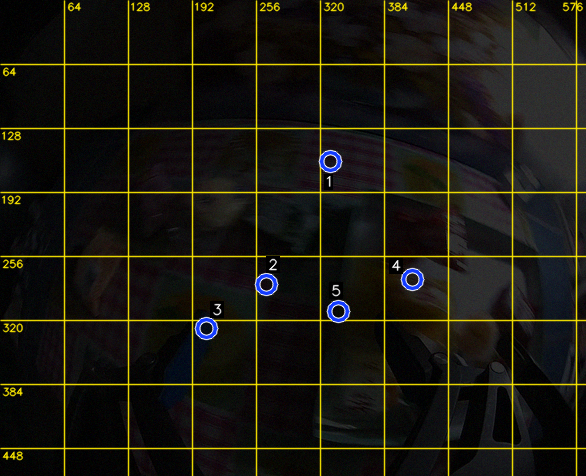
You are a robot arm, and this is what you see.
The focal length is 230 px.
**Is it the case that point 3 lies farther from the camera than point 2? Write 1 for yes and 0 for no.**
0

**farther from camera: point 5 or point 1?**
Of point 5 and point 1, the more distant from the viewpoint is point 1.

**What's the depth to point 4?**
In camera coordinates, point 4 has a depth of 158 millimetres.

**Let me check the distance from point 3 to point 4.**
The direct distance between point 3 and point 4 works out to 149 millimetres.

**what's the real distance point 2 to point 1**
Point 1 lies at a distance from point 2 of about 175 millimetres.

